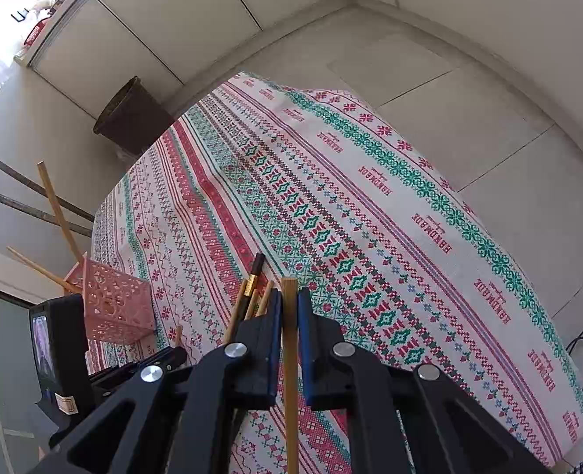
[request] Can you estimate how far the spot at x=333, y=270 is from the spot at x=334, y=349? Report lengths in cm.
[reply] Approximately 14.5cm
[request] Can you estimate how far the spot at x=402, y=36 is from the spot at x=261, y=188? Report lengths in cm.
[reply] Approximately 81.0cm
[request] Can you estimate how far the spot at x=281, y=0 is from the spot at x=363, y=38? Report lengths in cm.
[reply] Approximately 39.3cm
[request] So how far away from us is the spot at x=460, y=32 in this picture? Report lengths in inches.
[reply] Approximately 17.8in
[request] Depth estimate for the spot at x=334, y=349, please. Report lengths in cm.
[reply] Approximately 7.4cm
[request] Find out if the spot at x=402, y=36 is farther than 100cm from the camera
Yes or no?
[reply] No
